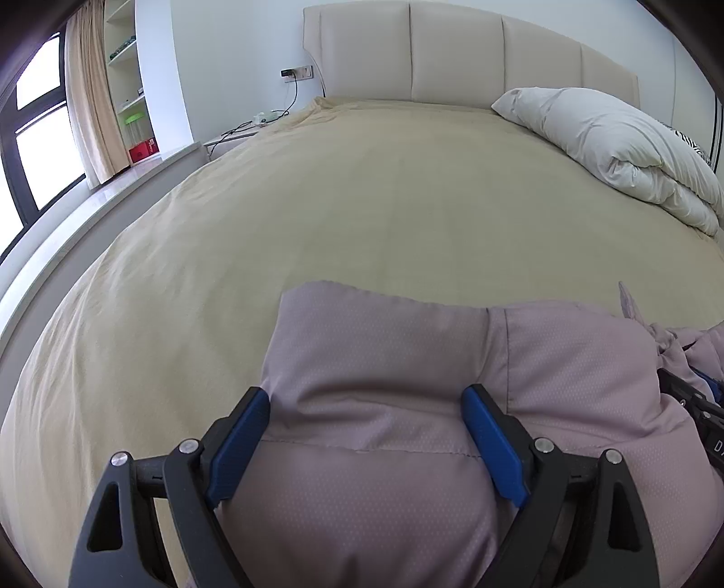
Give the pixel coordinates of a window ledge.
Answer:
[71, 220]

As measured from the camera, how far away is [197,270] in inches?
8.55

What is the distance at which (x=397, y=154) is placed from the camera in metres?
0.42

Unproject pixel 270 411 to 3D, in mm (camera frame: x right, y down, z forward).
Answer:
(-42, 44, 114)

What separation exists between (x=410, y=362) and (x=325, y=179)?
0.31 metres

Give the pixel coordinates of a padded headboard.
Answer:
(452, 54)

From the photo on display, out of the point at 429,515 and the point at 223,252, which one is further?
the point at 223,252

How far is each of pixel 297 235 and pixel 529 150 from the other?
0.66 m

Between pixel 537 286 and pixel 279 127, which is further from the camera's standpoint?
pixel 279 127

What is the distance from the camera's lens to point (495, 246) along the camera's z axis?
0.24 metres

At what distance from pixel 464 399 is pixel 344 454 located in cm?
5.6

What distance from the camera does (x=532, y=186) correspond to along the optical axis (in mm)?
352

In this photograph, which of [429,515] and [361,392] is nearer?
[429,515]

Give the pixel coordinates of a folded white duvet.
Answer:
[610,149]

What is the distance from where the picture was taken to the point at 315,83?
3.566ft

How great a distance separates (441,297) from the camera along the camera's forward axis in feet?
0.63

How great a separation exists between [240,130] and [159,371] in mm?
1513

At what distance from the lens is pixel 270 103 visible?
1208 millimetres

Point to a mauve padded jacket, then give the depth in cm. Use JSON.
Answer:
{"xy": [385, 362], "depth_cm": 11.9}

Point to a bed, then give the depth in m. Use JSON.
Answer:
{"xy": [362, 190], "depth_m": 0.314}

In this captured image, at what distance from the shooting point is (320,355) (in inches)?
4.79

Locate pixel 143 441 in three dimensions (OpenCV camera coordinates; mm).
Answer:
(-131, 77, 113)
